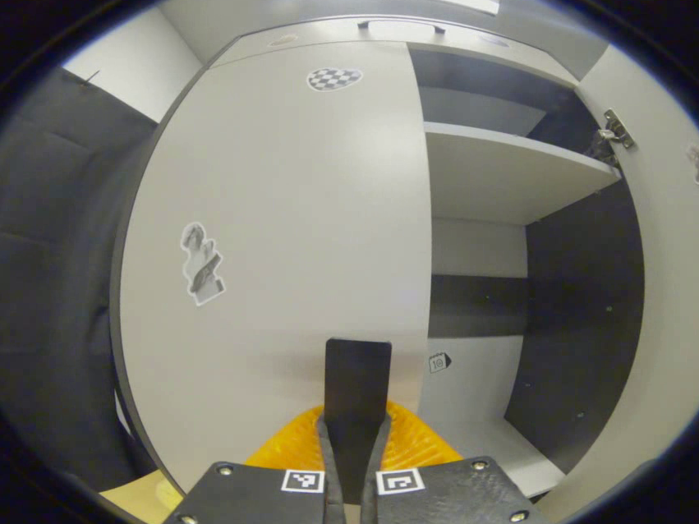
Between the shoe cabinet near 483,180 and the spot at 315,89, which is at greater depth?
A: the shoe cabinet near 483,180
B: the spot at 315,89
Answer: A: the shoe cabinet near 483,180
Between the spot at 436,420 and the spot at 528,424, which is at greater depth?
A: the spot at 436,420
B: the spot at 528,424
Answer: A: the spot at 436,420
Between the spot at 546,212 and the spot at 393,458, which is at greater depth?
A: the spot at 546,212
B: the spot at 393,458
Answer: A: the spot at 546,212
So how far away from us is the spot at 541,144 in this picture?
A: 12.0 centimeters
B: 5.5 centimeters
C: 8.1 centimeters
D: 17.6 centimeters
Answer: D: 17.6 centimeters
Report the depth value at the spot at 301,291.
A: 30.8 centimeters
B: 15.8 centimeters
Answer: B: 15.8 centimeters
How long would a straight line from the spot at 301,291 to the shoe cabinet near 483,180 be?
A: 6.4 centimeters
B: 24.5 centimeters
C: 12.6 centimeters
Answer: B: 24.5 centimeters
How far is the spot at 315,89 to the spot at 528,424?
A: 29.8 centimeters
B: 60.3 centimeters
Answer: B: 60.3 centimeters
